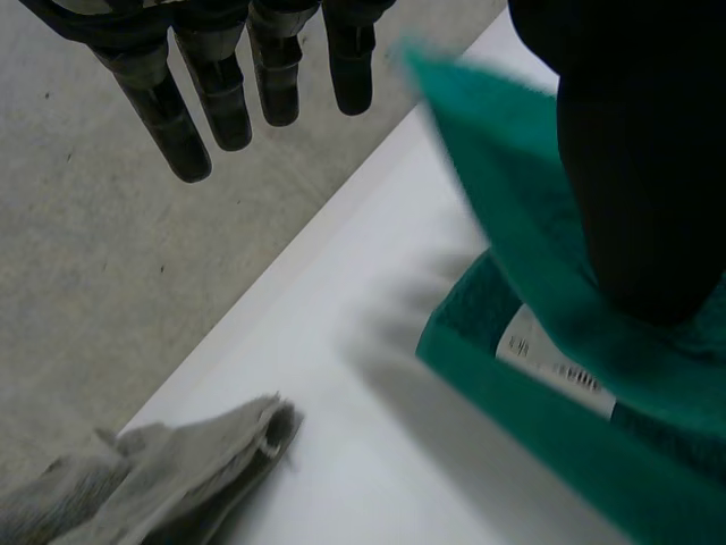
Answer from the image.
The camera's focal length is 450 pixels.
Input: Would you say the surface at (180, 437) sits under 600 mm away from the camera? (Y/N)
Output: Y
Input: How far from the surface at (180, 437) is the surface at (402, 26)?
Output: 596 mm
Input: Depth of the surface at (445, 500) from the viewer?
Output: 145 mm
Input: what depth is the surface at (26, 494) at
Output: 286 mm
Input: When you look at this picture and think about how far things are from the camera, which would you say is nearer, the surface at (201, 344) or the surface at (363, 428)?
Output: the surface at (363, 428)
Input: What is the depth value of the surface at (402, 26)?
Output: 625 mm
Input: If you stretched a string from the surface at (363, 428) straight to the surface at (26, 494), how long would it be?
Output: 245 mm
